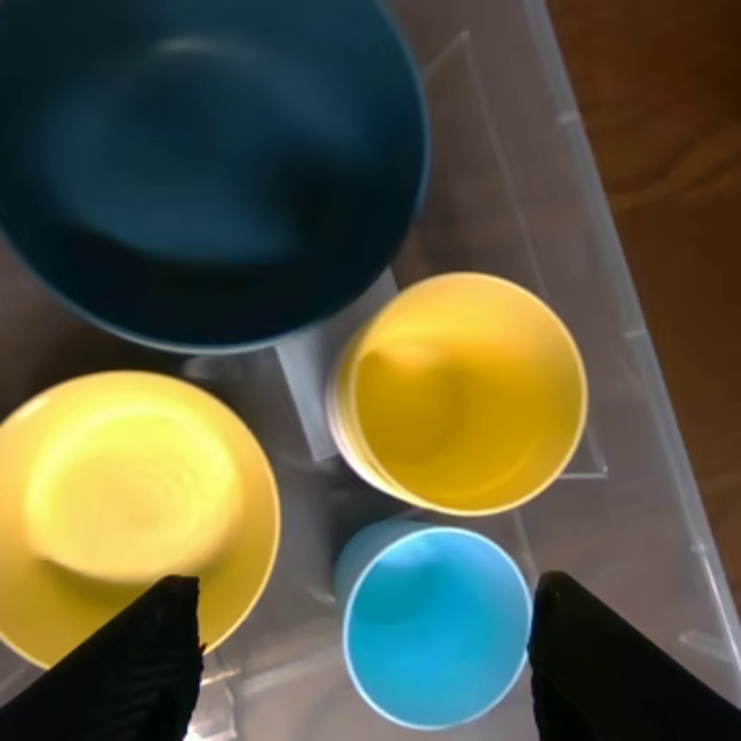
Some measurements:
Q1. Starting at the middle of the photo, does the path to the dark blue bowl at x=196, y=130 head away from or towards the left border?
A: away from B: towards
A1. B

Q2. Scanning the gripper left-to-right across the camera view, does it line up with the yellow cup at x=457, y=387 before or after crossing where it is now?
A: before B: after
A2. B

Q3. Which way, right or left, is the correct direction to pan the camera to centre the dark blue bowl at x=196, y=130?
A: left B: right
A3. A

